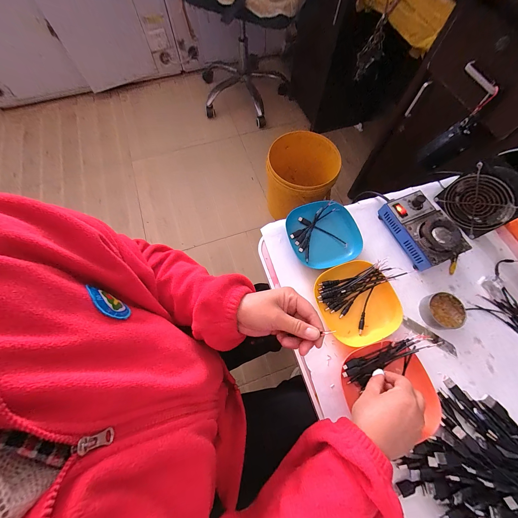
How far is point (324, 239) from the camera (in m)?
0.45
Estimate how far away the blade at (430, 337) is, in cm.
41.4
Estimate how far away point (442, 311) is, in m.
0.41
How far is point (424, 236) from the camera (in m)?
0.43
